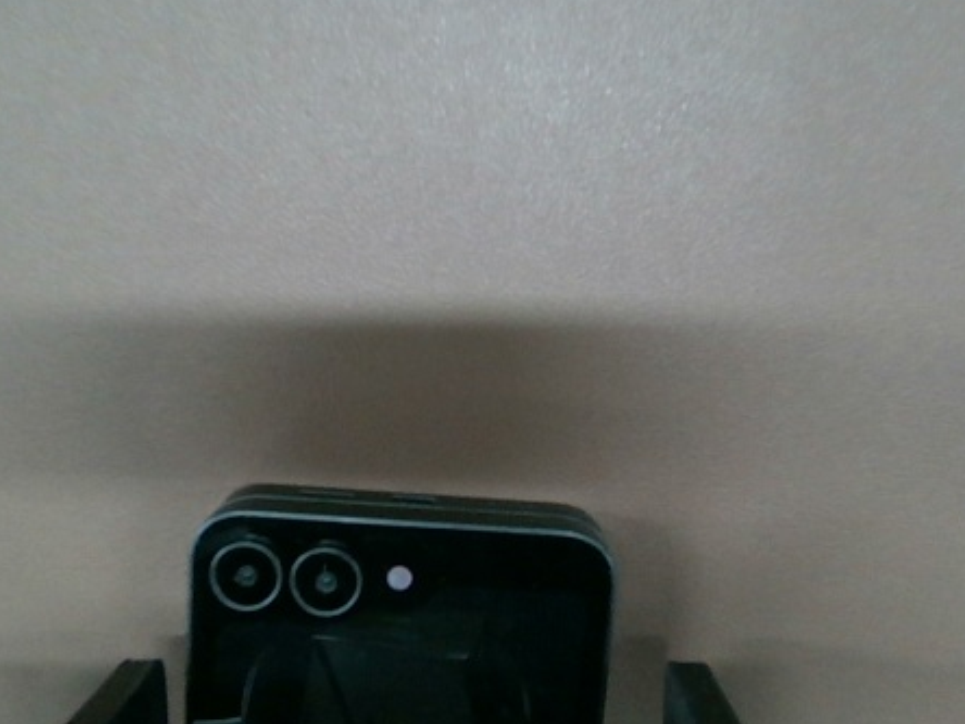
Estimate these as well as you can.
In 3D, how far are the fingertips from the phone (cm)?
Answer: about 3.6 cm
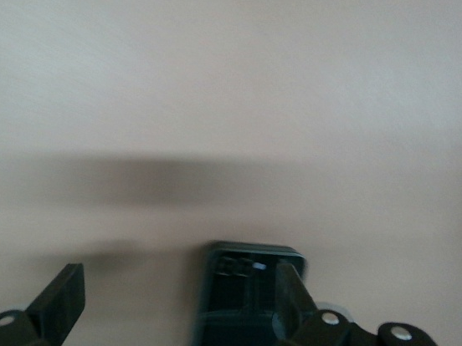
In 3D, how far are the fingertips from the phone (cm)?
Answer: about 6.8 cm
